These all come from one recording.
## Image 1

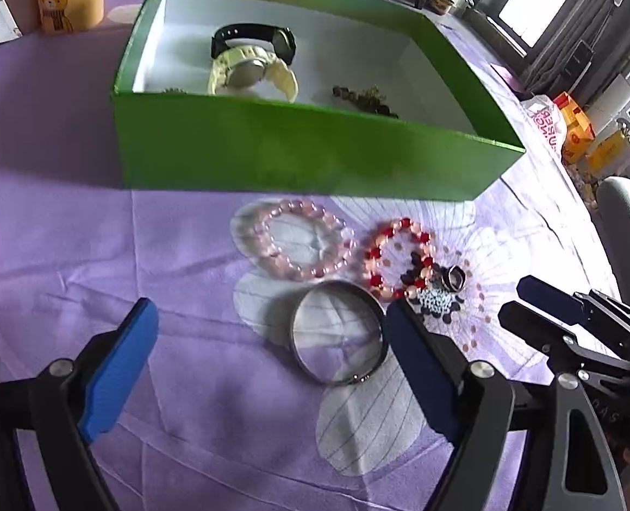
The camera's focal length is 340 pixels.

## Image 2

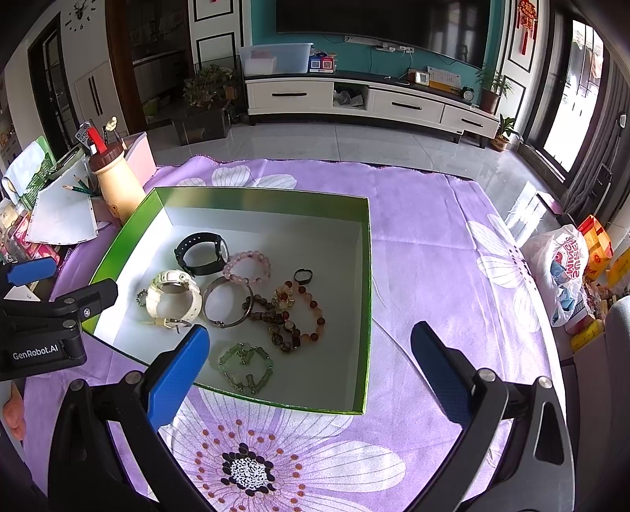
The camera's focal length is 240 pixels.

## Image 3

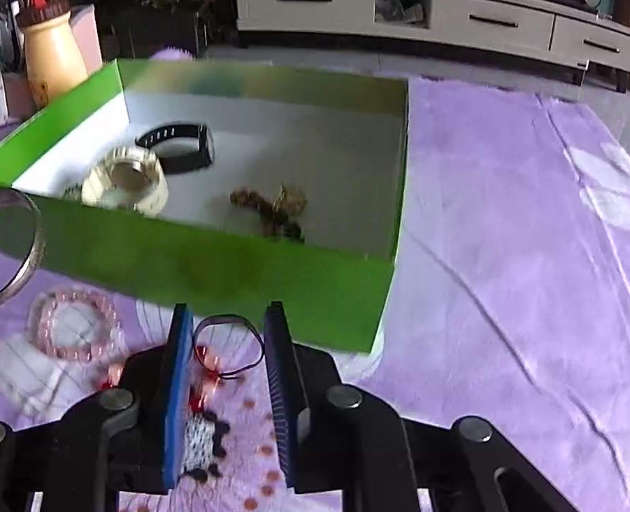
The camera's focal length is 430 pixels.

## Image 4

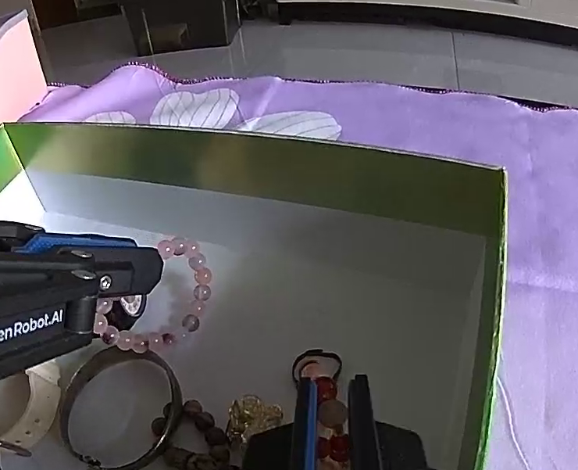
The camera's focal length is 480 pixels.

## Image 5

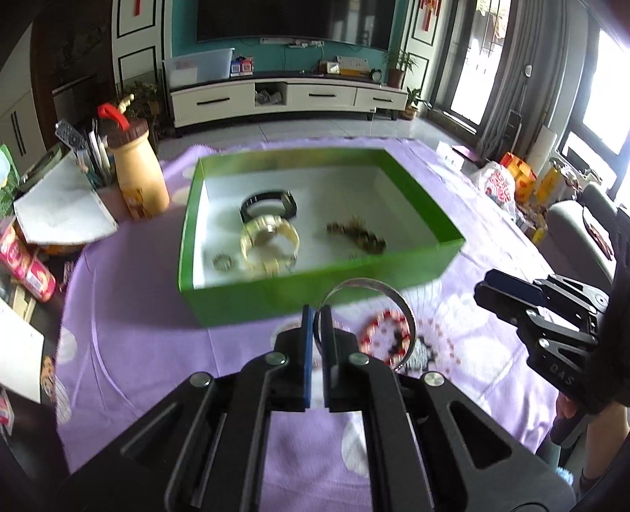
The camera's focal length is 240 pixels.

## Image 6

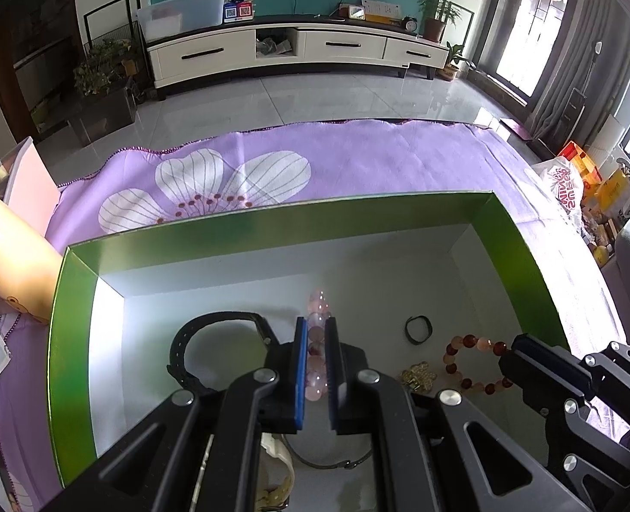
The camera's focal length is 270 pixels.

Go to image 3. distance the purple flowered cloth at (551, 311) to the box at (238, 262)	20.5 centimetres.
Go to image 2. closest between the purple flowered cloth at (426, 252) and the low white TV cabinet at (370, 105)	The purple flowered cloth.
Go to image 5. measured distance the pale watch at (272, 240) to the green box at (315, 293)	11.0 centimetres.
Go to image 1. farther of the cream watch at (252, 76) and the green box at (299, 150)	The cream watch.
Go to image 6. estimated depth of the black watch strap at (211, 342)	15.5 centimetres.
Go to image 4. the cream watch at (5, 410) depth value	19.2 centimetres.
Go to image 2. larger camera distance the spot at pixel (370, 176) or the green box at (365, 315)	The spot at pixel (370, 176).
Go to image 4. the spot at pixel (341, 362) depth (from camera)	19.7 centimetres.
